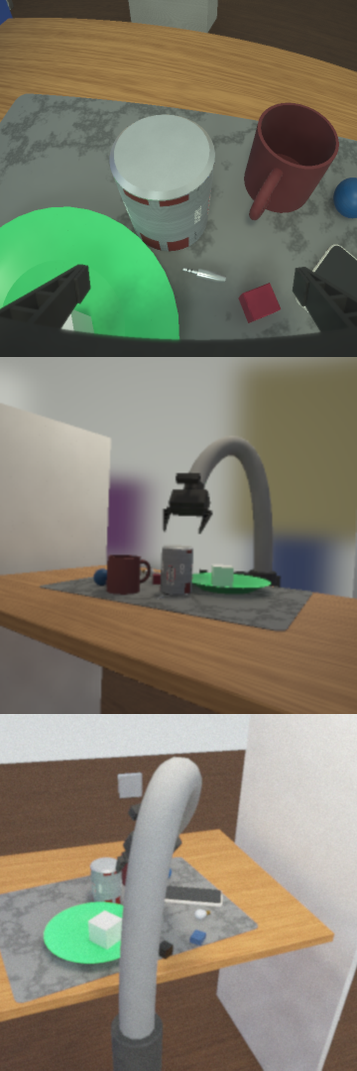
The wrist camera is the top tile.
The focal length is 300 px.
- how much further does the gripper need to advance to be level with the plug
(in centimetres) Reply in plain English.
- The fingertips would draw level with the plug after a forward move of 12.7 cm.
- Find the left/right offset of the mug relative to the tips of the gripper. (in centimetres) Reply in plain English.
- The off-center distance of the mug from the gripper centerline is 11.2 cm to the right.
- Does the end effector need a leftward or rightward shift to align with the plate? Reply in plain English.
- To line up with the plate, the gripper must shift left.
